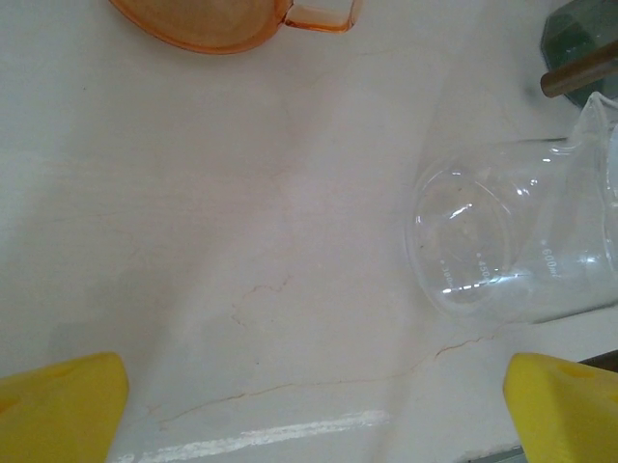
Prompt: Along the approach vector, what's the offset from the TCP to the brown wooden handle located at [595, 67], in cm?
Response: 20.2 centimeters.

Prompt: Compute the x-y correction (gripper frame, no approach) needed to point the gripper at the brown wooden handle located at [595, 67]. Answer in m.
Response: 0.185 meters right and 0.062 meters up.

